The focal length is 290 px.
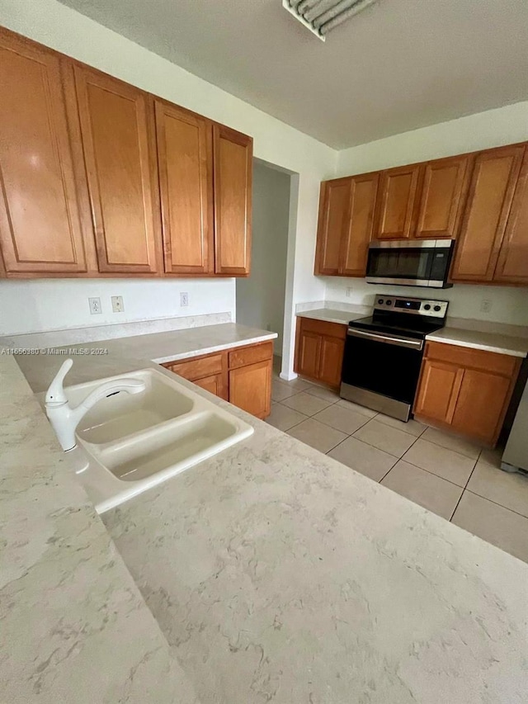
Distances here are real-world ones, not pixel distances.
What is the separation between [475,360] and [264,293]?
115 inches

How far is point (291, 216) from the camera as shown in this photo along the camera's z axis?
3.27 m

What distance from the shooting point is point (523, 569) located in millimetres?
547

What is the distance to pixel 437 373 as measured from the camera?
2.55 metres

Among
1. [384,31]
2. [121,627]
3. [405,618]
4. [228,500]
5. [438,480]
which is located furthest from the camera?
[438,480]

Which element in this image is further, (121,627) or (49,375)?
(49,375)

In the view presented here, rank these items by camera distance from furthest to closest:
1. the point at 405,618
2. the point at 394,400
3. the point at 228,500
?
the point at 394,400, the point at 228,500, the point at 405,618

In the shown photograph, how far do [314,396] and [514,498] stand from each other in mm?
1792

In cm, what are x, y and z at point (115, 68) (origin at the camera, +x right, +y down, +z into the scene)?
(-90, -172, 178)

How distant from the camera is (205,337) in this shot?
7.06 ft

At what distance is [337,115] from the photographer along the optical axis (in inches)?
104

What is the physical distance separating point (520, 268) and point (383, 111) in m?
1.74

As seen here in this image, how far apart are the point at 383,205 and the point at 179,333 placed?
90.6 inches

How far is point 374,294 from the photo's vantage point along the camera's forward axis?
341 centimetres

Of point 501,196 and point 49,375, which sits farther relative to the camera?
point 501,196

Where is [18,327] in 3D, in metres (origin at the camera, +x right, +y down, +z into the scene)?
(-1.39, -0.14, 1.66)

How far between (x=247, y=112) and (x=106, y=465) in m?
2.90

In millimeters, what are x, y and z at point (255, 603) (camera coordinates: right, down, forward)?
(-14, 396, 462)

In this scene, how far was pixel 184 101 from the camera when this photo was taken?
211 centimetres

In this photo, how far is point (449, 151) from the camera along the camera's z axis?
270cm

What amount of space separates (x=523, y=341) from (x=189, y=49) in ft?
10.5

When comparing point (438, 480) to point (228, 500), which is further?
point (438, 480)

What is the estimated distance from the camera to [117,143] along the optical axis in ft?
5.11
